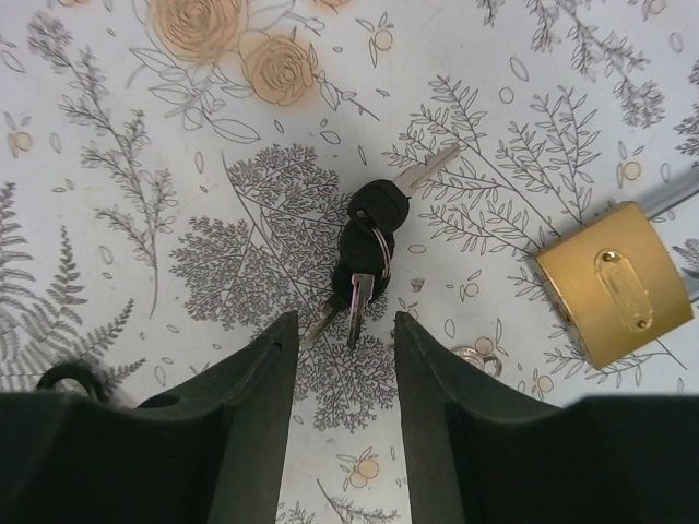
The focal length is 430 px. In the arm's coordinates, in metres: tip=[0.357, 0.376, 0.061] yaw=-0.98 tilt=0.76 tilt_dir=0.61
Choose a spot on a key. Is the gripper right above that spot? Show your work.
Key: pixel (363, 283)
Where the gripper would land: (348, 303)
Offset right in the picture ≈ 0.005 m
Offset up in the picture ≈ 0.010 m
Picture right, in the arm's axes = (cos(yaw), sin(yaw)) = (cos(-0.98), sin(-0.98)) = (0.557, -0.830)
Picture up, in the arm's axes = (-sin(yaw), cos(yaw)) = (0.830, 0.557)
Move = offset right × picture right + offset up × picture up = 0.005 × (0.557, -0.830) + 0.010 × (0.830, 0.557) = (0.011, 0.001) m
Goal = tip + move = (0.357, 0.376) + (0.011, 0.001) = (0.368, 0.377) m
Distance to move = √(0.011² + 0.001²) = 0.011 m
Lined up (within 0.02 m)? 0.011 < 0.02, so yes
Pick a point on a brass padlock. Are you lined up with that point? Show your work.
Brass padlock: pixel (615, 284)
Where the gripper would land: (348, 303)
Offset right in the picture ≈ 0.107 m
Offset up in the picture ≈ 0.010 m
Picture right, in the arm's axes = (cos(yaw), sin(yaw)) = (cos(-0.98), sin(-0.98)) = (0.557, -0.830)
Picture up, in the arm's axes = (-sin(yaw), cos(yaw)) = (0.830, 0.557)
Move = offset right × picture right + offset up × picture up = 0.107 × (0.557, -0.830) + 0.010 × (0.830, 0.557) = (0.068, -0.083) m
Goal = tip + move = (0.357, 0.376) + (0.068, -0.083) = (0.425, 0.293) m
Distance to move = √(0.068² + (-0.083)²) = 0.107 m
Lined up (within 0.02 m)? 0.107 ≥ 0.02, so no
